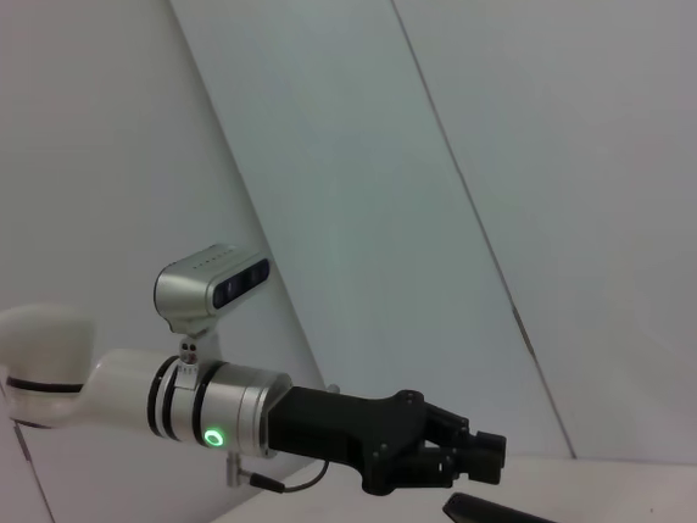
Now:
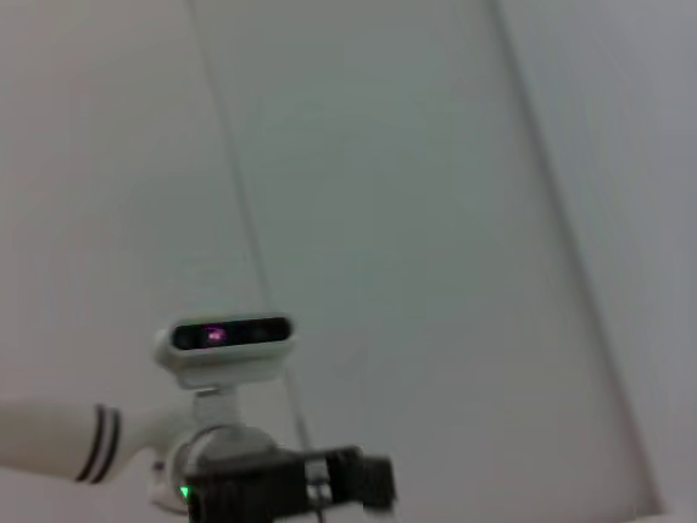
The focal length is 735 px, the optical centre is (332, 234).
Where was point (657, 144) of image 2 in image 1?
[311, 140]
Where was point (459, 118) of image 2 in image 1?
[148, 125]
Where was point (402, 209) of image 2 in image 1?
[102, 211]
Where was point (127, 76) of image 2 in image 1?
out of view
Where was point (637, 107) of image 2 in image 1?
[293, 111]
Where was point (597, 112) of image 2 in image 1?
[264, 116]
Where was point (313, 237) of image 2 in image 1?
[14, 246]
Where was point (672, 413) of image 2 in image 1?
[346, 356]
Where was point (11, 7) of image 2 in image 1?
out of view
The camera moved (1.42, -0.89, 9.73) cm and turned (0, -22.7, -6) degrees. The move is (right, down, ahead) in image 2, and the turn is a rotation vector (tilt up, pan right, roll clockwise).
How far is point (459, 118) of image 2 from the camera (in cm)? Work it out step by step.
Same point in image 1: (148, 125)
Lens distortion: small
With the camera's turn undone = (148, 125) rotated by (0, 22.7, 6) degrees = (455, 124)
Shift in y = 124 − 118 = 6 px, too small to triangulate
Estimated depth ≈ 86.7 cm
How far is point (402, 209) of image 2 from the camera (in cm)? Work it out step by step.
Same point in image 1: (102, 211)
Lens distortion: small
With the camera's turn undone = (102, 211) rotated by (0, 22.7, 6) degrees = (403, 204)
Shift in y = 204 − 209 = -5 px, too small to triangulate
Estimated depth ≈ 84.1 cm
